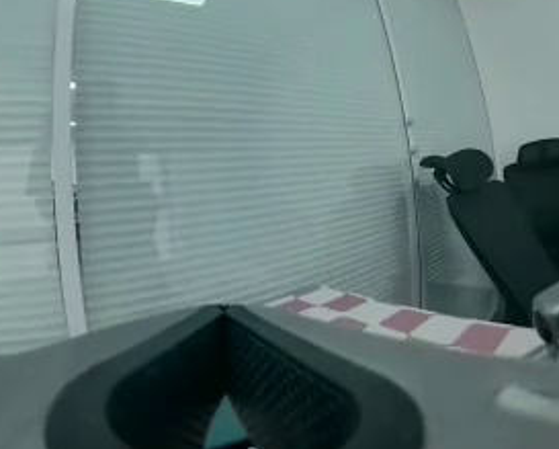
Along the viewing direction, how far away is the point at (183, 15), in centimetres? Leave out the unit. 53.6
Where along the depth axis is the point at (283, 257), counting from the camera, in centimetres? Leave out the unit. 73.3
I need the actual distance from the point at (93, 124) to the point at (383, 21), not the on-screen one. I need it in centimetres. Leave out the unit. 106.5
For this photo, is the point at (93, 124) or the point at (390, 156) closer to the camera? point at (93, 124)
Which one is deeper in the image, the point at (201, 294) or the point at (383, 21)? point at (383, 21)
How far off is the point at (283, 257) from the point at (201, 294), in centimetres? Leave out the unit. 21.1
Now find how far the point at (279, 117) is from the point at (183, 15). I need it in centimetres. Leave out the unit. 32.6
